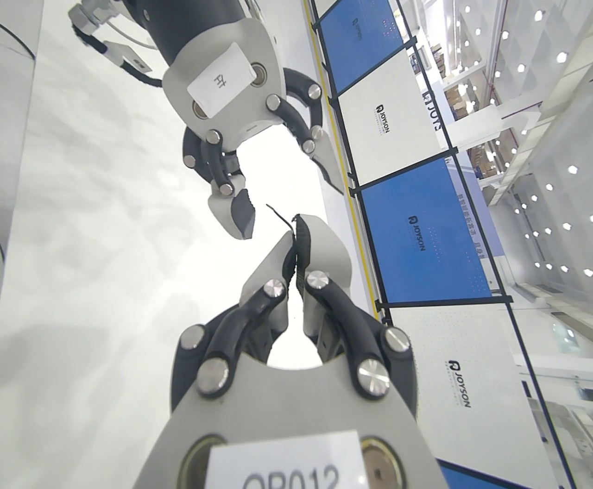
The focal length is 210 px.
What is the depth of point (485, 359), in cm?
173.9
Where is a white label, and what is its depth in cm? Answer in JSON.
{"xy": [229, 73], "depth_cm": 12.0}
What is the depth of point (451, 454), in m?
1.830
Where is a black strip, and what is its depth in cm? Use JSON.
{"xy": [410, 43], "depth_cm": 221.8}
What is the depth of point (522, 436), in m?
1.540
